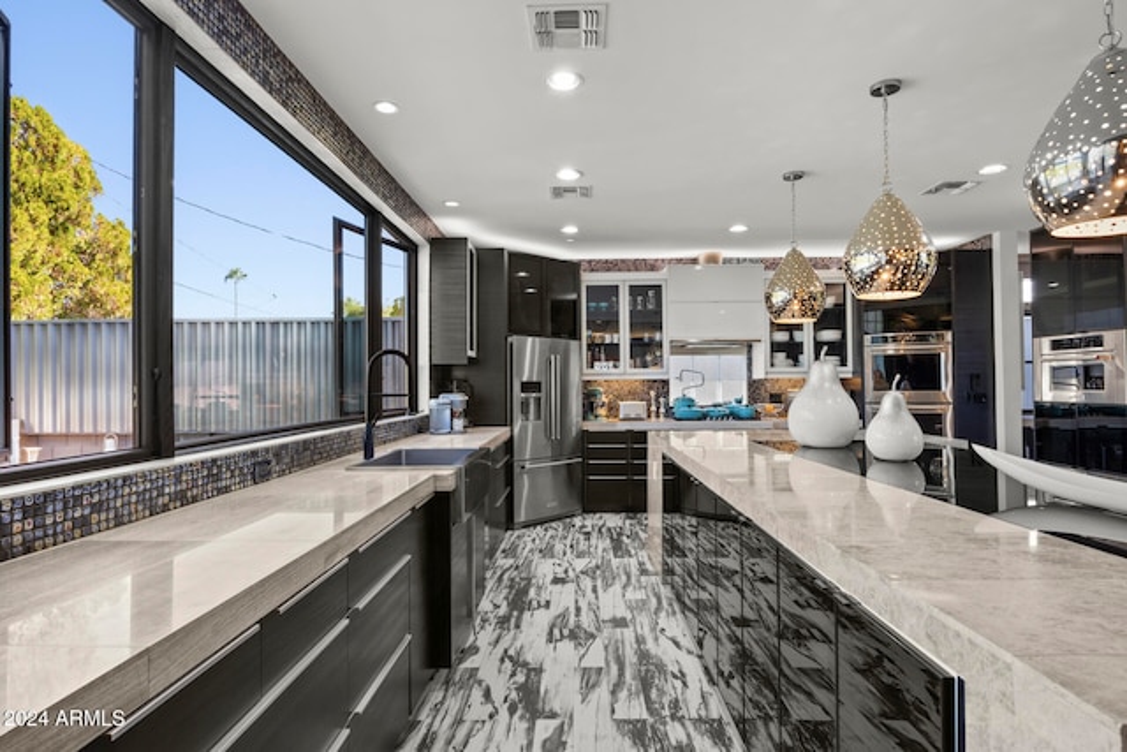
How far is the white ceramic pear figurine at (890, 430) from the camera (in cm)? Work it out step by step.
Opposite edges: (894, 390), (894, 462)
Real size ≈ 25.7 cm
Apparent size = 462 - 390 = 72 px
Focal length ≈ 600 px
Depth = focal length * real size / apparent size = 600 * 25.7 / 72 = 214.2 cm
